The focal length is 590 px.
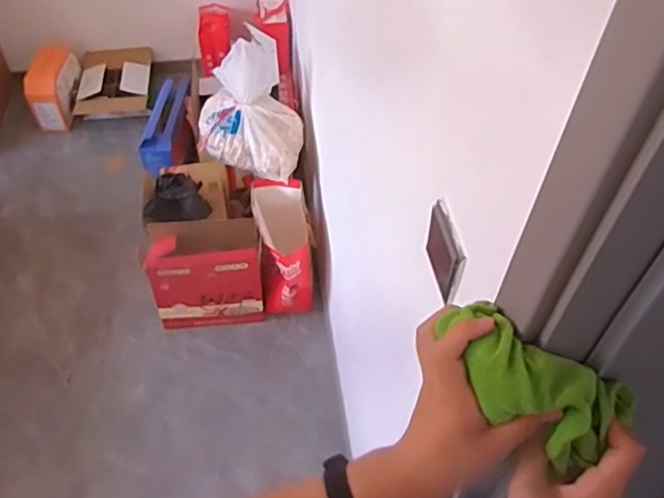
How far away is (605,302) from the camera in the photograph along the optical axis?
423 millimetres

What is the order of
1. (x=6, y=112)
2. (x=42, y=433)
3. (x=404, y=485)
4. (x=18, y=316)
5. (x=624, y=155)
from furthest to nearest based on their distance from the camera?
1. (x=6, y=112)
2. (x=18, y=316)
3. (x=42, y=433)
4. (x=404, y=485)
5. (x=624, y=155)

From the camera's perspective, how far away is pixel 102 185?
80.76 inches

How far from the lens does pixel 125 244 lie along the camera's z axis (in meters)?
1.896

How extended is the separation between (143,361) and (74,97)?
114.8 centimetres

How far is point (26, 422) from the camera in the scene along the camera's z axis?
150.4 cm

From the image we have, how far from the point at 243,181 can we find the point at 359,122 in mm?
403

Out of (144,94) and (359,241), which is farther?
(144,94)

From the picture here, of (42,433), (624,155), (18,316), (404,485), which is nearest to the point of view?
(624,155)

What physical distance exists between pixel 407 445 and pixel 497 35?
1.228 meters

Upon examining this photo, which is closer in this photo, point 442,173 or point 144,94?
point 442,173

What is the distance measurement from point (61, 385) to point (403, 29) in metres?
1.348

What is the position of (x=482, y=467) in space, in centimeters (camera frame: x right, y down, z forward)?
(11.6, 16.9, 46.8)

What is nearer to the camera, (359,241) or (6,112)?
(359,241)

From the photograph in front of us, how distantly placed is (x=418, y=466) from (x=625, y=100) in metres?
0.301

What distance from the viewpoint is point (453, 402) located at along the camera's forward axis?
1.487 ft

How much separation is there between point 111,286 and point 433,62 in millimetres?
1134

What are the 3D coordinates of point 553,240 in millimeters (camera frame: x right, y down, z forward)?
(141, -6, 390)

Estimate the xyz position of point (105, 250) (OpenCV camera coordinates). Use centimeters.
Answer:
(-74.3, 0.6, 186.7)

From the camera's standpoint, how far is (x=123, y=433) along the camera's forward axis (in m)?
1.511

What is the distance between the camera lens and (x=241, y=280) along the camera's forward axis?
160.8 cm

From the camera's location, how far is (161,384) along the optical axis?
1.588 metres

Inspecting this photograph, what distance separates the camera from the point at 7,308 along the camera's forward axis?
1.671 m
